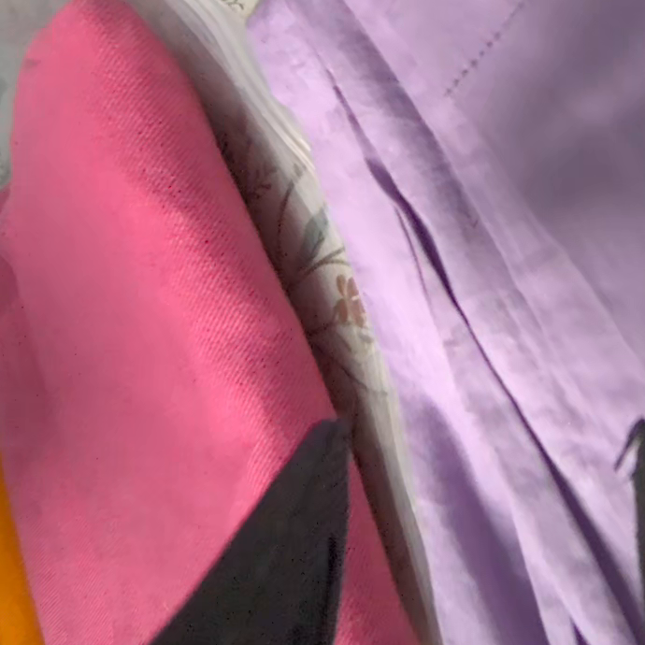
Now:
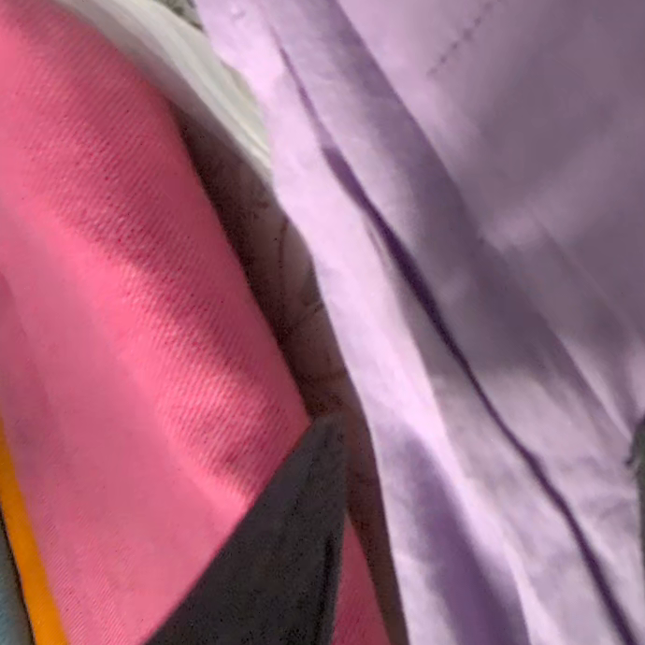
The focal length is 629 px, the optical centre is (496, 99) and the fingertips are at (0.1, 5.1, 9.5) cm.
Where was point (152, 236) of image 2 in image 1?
[197, 192]
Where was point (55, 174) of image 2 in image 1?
[122, 140]
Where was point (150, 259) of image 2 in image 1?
[195, 210]
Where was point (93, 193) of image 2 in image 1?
[151, 155]
